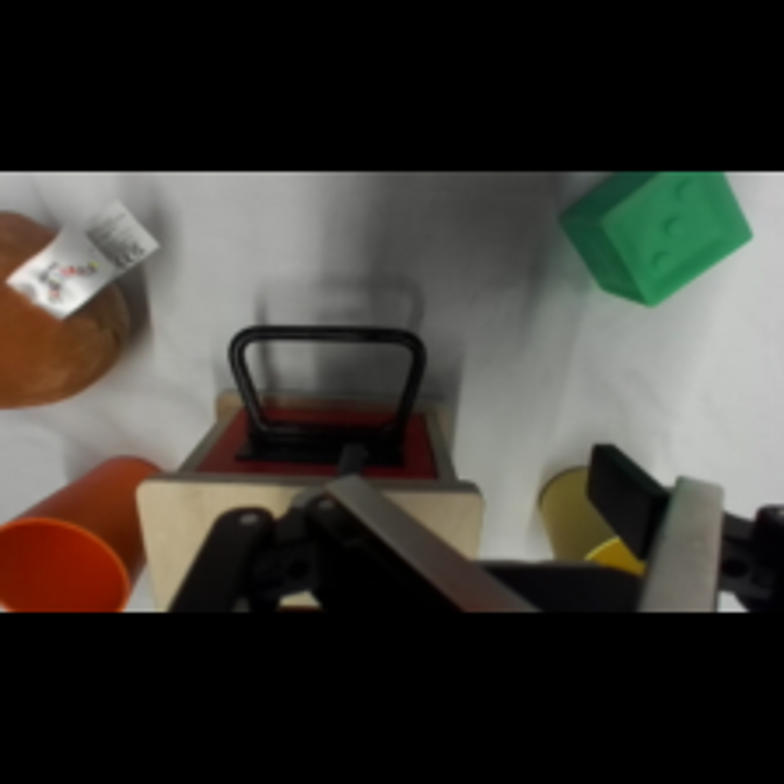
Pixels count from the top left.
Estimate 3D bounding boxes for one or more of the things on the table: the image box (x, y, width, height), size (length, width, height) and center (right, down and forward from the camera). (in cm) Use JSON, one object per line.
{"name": "green block", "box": [560, 172, 192, 132], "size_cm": [6.0, 6.0, 5.3], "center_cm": [13.5, -9.0, 23.0]}

